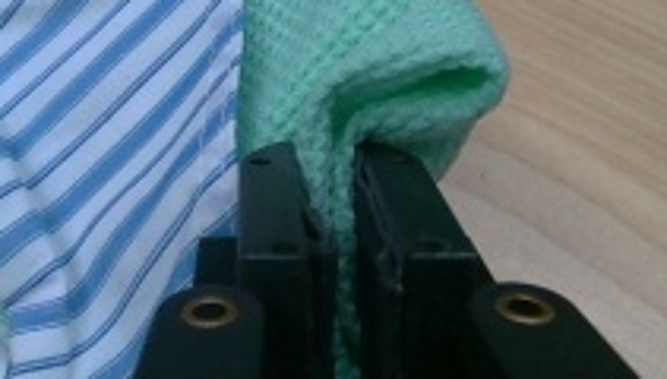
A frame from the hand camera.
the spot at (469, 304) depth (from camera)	7.2 centimetres
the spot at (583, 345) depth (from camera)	6.6 centimetres
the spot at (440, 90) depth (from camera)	9.7 centimetres
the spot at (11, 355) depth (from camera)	10.3 centimetres
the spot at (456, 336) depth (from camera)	7.5 centimetres
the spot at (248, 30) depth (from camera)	11.4 centimetres
